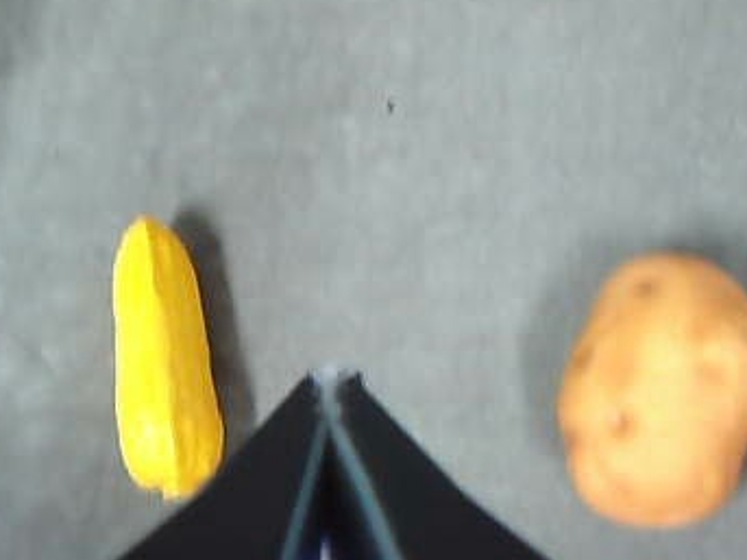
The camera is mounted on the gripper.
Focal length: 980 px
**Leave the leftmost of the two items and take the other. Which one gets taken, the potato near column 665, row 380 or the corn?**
The potato.

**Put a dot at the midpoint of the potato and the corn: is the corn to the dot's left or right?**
Left.

